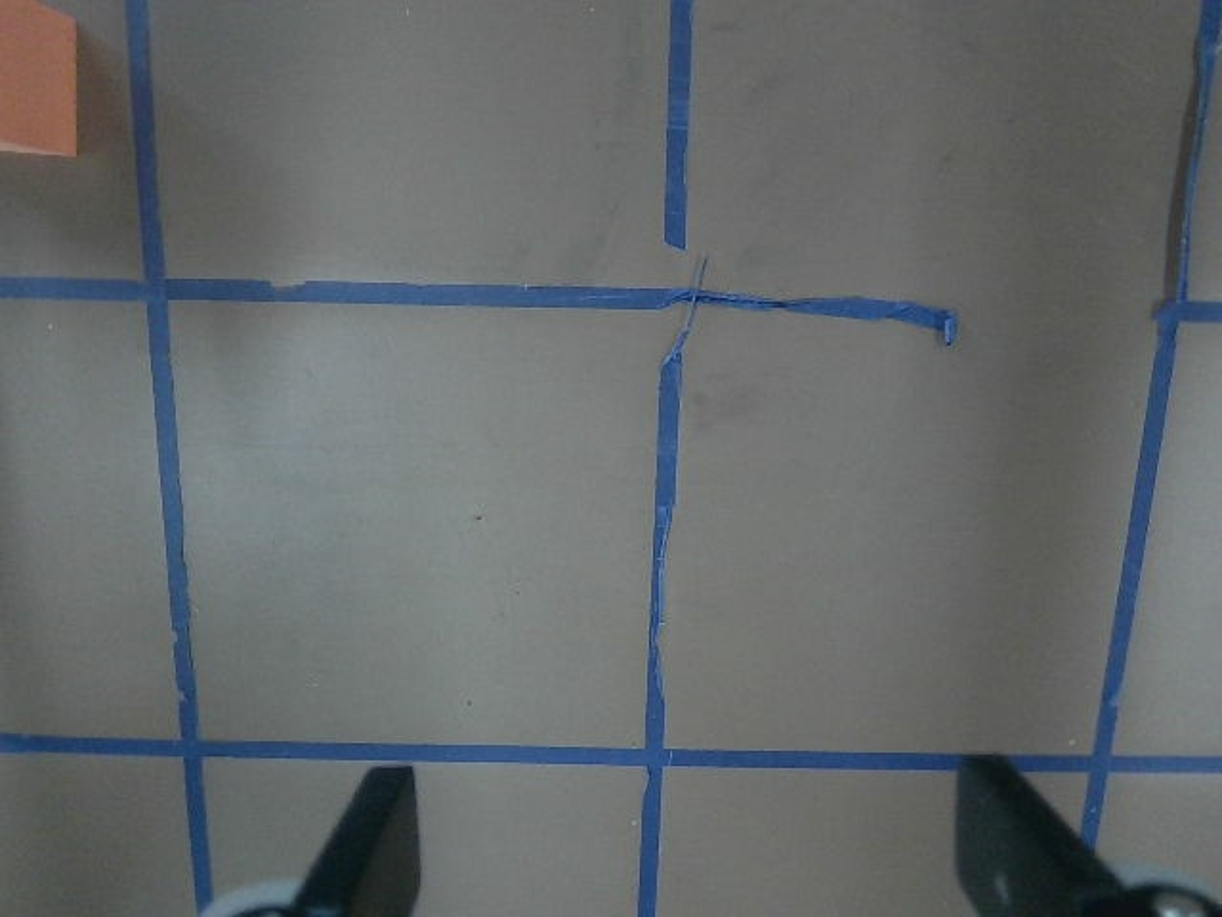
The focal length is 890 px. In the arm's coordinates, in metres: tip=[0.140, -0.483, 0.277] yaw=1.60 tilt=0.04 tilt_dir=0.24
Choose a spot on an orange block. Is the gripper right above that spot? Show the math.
Orange block: pixel (35, 33)
Where the gripper would land: (638, 497)
Gap right in the picture ≈ -0.248 m
Gap up in the picture ≈ 0.211 m
Picture right, in the arm's axes = (cos(yaw), sin(yaw)) = (cos(1.60), sin(1.60)) = (-0.029, 1.000)
Picture up, in the arm's axes = (-sin(yaw), cos(yaw)) = (-1.000, -0.029)
Move = gap right · picture right + gap up · picture up = -0.248 · (-0.029, 1.000) + 0.211 · (-1.000, -0.029) = (-0.204, -0.254) m
Target = tip + move = (0.140, -0.483) + (-0.204, -0.254) = (-0.064, -0.737) m
Length of the move = √((-0.204)² + (-0.254)²) = 0.326 m
Lined up (within 0.02 m)? 0.326 ≥ 0.02, so no
